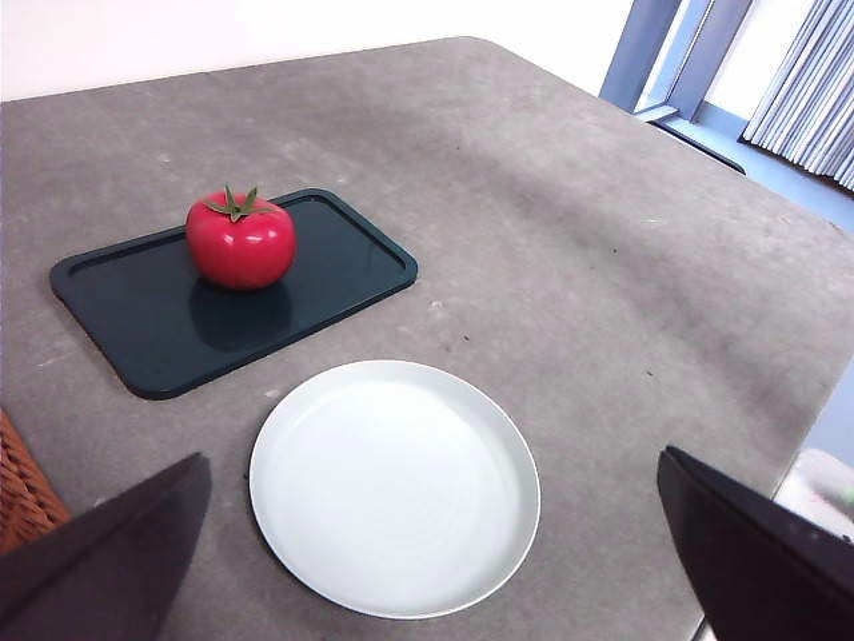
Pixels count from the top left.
Query: Which sits closer to the camera, the tray or the basket, in this frame?
Result: the basket
Query: Which sits closer to the camera, the tomato or the plate, in this frame?
Result: the plate
Query: Does a 13 cm opening suffice to grasp the tomato across its width? Return a boolean.
Result: true
Query: I want to know how far the tray seen at (320,287) is from the plate seen at (394,488). Roughly is fine.
Result: 20 cm
Query: How far is the tomato seen at (240,241) from the basket seen at (20,488)? Roughly is fine.
Result: 23 cm
